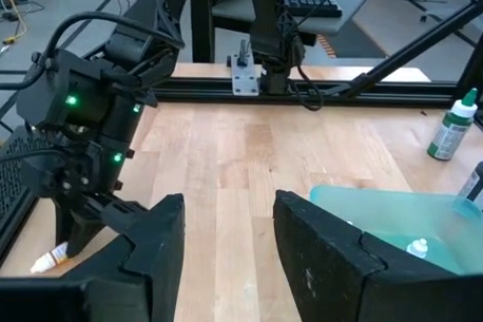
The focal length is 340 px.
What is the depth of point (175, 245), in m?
0.08
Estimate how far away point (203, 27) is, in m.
1.02
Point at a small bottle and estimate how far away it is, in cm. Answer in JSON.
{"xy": [458, 120], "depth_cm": 50.0}
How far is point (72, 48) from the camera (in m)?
3.08
